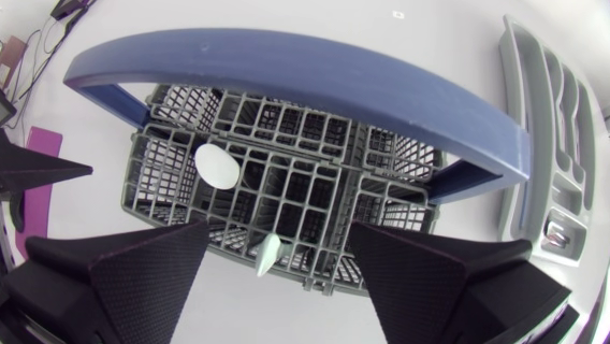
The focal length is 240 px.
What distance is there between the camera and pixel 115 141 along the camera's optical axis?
0.29 metres

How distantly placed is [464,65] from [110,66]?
0.40m

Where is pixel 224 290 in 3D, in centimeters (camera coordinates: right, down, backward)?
(-9.0, 14.0, -25.0)

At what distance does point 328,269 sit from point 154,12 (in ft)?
1.71

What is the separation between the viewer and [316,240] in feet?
0.48

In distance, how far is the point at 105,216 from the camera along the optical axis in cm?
27.2

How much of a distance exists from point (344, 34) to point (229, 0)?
0.678 feet

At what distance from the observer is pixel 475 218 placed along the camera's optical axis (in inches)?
9.75

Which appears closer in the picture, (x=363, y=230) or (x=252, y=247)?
(x=363, y=230)

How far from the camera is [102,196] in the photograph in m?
0.28

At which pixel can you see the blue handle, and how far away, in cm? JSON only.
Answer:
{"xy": [303, 70], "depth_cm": 5.0}

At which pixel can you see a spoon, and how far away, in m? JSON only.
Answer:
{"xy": [217, 167], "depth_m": 0.128}

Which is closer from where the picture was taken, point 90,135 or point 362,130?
point 362,130

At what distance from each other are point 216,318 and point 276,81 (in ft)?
0.97

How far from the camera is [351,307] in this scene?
240 millimetres

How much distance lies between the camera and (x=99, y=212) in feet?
0.90

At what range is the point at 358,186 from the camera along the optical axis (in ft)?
0.46

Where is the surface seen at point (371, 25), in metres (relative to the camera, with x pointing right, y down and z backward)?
(0.100, -0.209, -0.298)

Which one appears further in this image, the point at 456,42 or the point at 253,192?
the point at 456,42

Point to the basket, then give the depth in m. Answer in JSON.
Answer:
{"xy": [303, 187], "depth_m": 0.149}
